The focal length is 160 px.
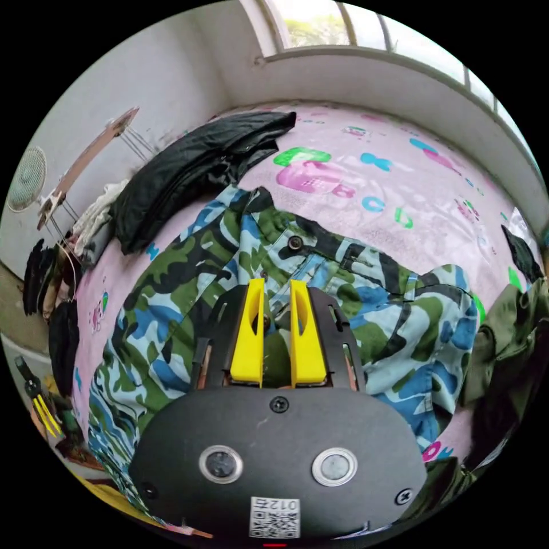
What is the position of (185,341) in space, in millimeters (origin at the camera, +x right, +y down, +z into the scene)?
(-132, 91, 200)

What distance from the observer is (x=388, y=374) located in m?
0.13

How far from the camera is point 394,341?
0.414 feet

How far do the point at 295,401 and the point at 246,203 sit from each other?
315 millimetres

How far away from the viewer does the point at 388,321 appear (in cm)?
13.7

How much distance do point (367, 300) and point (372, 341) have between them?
3.20 inches

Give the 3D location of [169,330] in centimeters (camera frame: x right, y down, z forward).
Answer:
(-16.4, 7.9, 20.7)

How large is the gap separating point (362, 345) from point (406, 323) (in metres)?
0.06

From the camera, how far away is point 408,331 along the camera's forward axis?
0.12 m

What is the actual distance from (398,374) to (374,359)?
5.2 cm

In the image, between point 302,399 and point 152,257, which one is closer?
point 302,399

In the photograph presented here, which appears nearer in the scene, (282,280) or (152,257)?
(282,280)

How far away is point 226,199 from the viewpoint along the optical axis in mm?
307

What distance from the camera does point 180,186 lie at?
324 mm

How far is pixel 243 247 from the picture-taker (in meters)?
0.24

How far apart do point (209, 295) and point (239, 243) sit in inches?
3.73

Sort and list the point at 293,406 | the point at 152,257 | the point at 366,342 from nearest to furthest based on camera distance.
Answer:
the point at 293,406, the point at 366,342, the point at 152,257

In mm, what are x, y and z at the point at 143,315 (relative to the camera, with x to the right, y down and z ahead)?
(-237, 65, 222)

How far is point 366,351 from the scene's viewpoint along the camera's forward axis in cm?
13.0

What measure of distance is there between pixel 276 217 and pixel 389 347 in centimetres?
25.7

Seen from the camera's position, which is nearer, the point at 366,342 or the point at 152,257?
the point at 366,342

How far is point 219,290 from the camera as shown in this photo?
0.764 ft

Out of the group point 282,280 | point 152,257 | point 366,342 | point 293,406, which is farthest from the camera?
point 152,257
